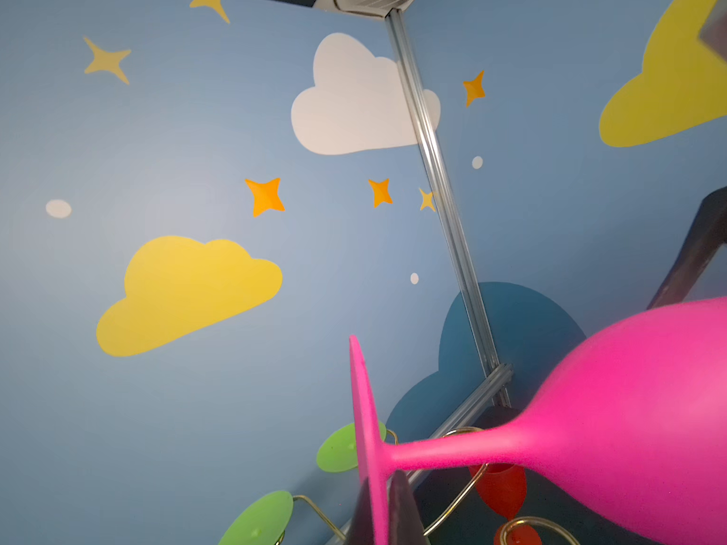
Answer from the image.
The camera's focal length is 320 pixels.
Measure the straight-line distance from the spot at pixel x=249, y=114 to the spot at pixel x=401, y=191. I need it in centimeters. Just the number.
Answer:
33.1
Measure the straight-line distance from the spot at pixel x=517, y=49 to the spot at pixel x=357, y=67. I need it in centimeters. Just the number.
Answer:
30.3
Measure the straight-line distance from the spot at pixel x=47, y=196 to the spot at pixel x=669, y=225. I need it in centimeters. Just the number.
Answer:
86.9
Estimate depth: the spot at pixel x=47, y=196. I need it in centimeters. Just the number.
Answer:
40.0
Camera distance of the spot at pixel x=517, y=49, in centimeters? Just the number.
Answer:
60.3
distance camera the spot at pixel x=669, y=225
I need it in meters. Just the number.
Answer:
0.504
